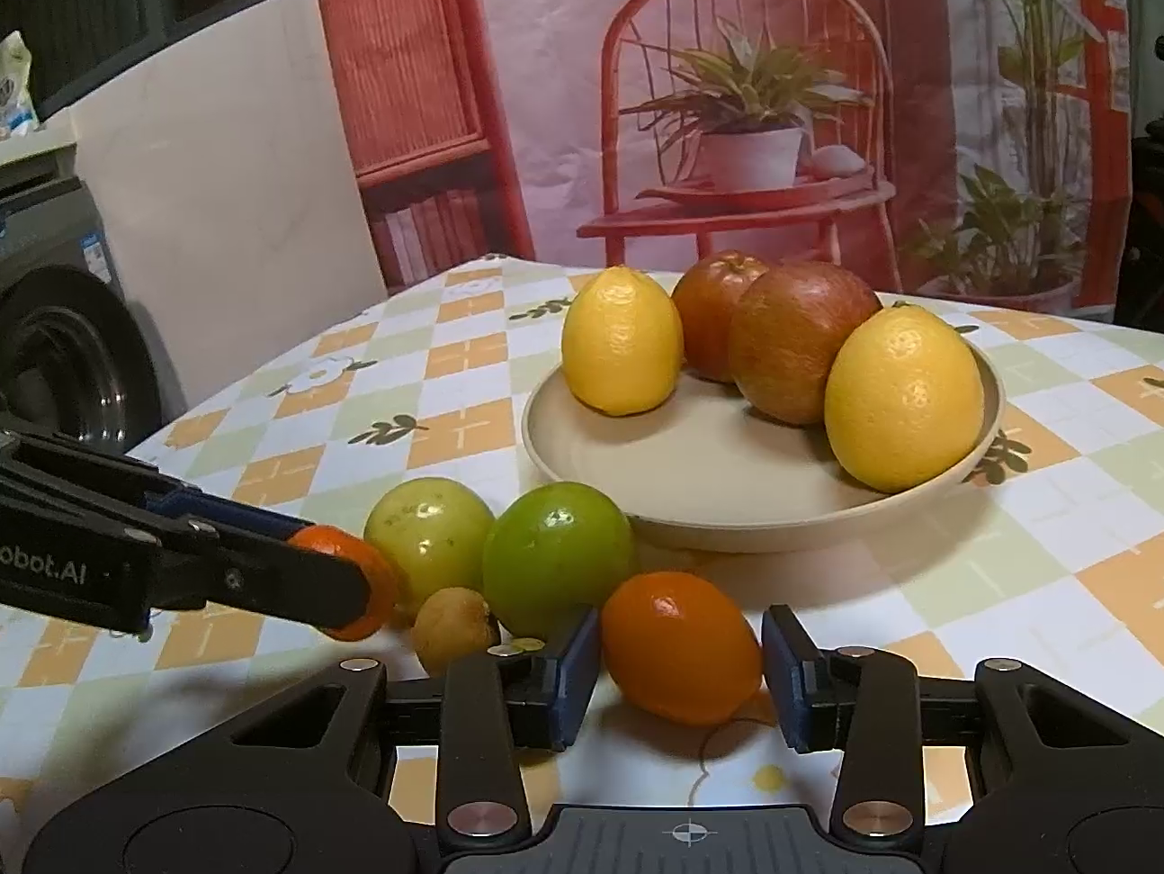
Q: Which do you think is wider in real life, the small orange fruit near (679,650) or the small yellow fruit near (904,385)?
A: The small yellow fruit
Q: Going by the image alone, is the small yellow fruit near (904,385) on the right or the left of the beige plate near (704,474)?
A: Right
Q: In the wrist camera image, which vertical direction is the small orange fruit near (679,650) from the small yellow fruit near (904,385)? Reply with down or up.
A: Down
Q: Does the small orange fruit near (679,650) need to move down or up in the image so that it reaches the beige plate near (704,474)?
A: Up
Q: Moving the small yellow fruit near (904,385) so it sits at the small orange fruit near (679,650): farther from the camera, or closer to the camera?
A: Closer
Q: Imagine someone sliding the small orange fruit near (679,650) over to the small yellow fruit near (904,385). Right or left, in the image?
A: Right
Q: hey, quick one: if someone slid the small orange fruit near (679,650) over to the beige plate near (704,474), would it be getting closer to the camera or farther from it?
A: Farther
